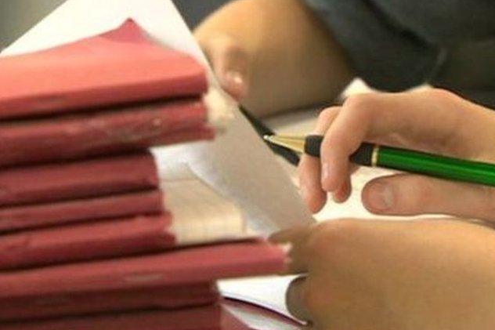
Looking at the black pen grip, how wide is it? -> 0.4 inches
Sanity check: how long is the black pen grip really? -> 1.3 inches
Say the depth of the green pen at column 431, row 165. -> 37.3 inches
Please report the distance between the lens and the black pen grip. -> 37.3 inches
